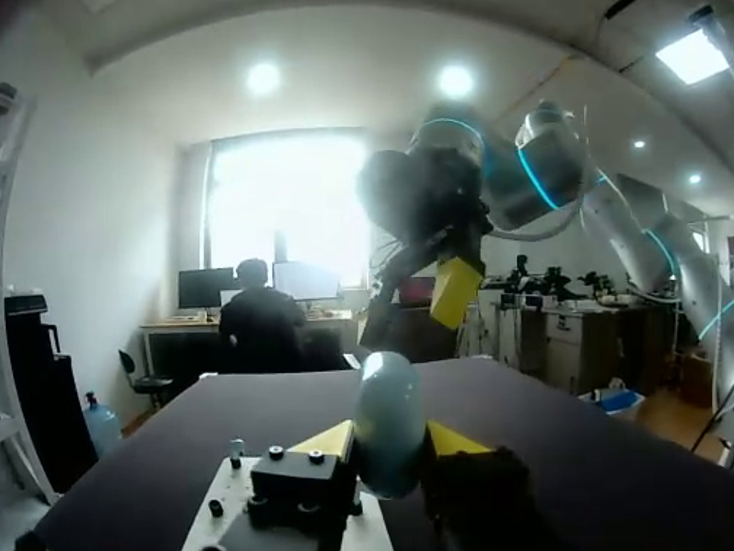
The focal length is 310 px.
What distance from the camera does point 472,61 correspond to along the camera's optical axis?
176.4 centimetres

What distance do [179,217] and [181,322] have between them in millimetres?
1236

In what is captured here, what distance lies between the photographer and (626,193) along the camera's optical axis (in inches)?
115.40

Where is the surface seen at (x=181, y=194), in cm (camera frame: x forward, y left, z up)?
(258.6, 185.0, 84.8)

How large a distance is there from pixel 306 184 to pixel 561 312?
2.330 metres

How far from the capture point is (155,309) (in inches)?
84.03

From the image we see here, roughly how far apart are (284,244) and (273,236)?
0.133 metres

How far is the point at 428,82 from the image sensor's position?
206.6 cm

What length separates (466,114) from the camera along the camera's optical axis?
13.80 inches

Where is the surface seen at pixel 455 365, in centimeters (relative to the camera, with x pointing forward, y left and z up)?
(63.9, -19.5, -19.7)

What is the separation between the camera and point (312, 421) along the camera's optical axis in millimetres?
389

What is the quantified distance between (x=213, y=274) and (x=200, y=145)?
148.7 cm

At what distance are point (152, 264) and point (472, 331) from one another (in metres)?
2.929

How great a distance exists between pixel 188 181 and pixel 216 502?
3.147m

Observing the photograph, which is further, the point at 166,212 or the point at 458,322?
the point at 166,212

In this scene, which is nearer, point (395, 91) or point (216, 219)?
point (395, 91)

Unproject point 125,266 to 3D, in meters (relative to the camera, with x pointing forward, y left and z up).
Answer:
(1.772, 1.805, 0.129)

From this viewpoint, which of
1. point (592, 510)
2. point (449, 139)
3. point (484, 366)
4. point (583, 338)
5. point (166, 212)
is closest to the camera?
point (592, 510)

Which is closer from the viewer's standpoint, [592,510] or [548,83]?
[592,510]

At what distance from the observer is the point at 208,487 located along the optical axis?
21.8cm

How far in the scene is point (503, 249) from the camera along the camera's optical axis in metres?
2.788

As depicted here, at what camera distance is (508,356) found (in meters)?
2.269

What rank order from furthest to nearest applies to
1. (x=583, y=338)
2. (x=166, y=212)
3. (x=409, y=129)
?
1. (x=409, y=129)
2. (x=166, y=212)
3. (x=583, y=338)
